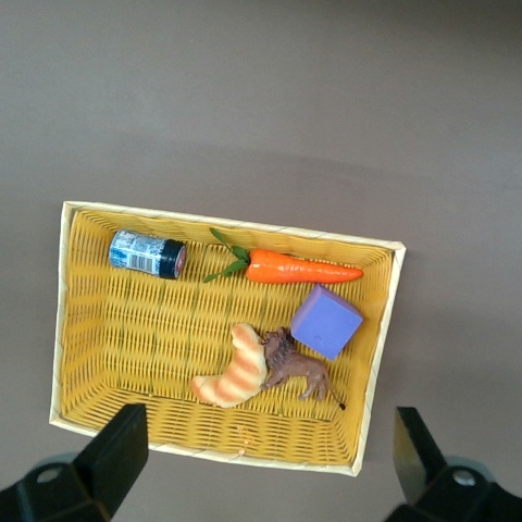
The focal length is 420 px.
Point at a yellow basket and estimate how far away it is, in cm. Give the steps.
Position in the image: (84, 360)
Edge pixels: (58, 319), (380, 360)
Span in pixels = √((380 - 58)² + (360 - 319)²) = 325 px
True span ≈ 38.3 cm
Depth = focal length · true span / span in pixels = 420 · 38.3 / 325 = 49.5 cm
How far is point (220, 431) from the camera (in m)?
0.538
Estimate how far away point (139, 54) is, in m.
0.510
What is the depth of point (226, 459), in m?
0.504
